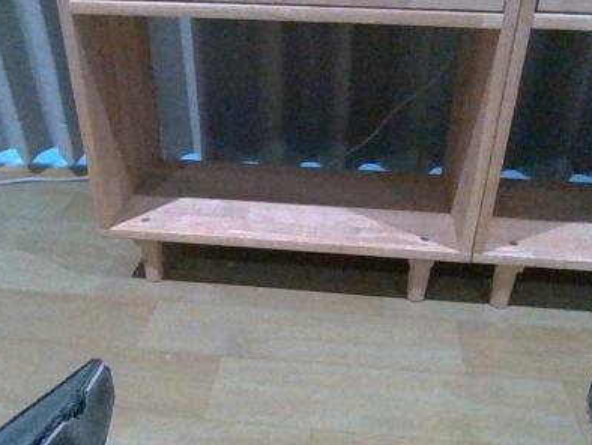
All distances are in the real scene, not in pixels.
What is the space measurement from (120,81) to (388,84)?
504mm

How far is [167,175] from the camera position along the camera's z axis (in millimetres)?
1163

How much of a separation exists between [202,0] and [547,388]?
2.351 ft

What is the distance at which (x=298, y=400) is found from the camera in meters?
0.82

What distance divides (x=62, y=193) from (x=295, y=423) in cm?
83.1

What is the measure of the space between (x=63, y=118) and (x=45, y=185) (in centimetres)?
15.8

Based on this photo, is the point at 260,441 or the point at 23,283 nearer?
the point at 260,441

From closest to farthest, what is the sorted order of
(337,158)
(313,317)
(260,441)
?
1. (260,441)
2. (313,317)
3. (337,158)

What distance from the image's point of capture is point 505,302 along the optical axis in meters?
1.01

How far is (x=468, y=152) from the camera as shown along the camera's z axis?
3.122ft

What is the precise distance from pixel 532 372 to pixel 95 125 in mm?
751

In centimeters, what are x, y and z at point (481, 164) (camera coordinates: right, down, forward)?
(26.9, -8.3, 87.3)

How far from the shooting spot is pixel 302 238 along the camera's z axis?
97.9 centimetres

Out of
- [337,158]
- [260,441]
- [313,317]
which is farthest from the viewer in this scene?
[337,158]

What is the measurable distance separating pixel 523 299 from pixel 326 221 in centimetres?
36.7

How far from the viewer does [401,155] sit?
1245mm

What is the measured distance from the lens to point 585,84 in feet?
3.66

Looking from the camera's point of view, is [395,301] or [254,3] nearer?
[254,3]

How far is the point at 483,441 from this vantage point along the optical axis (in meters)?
0.76

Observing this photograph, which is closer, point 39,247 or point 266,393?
point 266,393

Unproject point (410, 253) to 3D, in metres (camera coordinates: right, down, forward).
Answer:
(0.183, 0.050, 0.956)

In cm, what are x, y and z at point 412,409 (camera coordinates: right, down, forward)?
(16.0, 25.6, 80.6)

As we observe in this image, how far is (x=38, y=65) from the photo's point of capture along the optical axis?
130.6 centimetres
